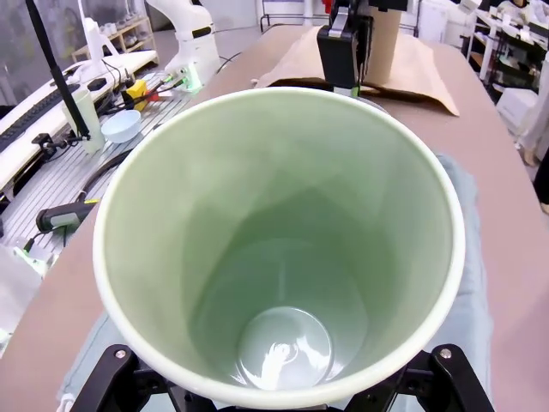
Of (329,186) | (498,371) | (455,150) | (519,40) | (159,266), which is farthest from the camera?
(519,40)

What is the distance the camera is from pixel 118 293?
7.4 cm

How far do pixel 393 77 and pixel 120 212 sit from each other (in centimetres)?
60.1

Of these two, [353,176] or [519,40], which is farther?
[519,40]

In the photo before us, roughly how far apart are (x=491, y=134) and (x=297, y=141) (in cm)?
48.2

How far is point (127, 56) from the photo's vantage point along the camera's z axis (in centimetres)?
109.1

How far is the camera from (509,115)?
1.877m

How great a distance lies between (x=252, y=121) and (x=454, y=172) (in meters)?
0.306

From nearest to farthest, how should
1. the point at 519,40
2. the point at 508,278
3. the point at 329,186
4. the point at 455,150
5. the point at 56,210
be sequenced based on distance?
1. the point at 329,186
2. the point at 508,278
3. the point at 455,150
4. the point at 56,210
5. the point at 519,40

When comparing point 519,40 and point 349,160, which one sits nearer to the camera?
point 349,160

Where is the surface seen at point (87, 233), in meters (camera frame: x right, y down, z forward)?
(-0.239, 0.025, 0.340)

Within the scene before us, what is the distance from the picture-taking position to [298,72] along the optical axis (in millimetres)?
560

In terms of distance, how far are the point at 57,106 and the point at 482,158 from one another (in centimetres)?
119.4

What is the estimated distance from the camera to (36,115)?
0.799 m

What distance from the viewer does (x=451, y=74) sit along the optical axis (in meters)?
0.603

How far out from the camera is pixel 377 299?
13.0 cm

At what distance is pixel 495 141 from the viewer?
16.49 inches

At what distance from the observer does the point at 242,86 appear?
22.47 inches

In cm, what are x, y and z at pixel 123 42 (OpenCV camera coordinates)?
(-158.3, -174.8, 258.1)

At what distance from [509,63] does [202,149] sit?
9.973 feet

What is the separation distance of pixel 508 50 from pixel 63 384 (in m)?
3.299

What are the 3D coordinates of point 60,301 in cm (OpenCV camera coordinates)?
(-24.1, 9.8, 27.5)

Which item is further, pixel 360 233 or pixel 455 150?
pixel 455 150
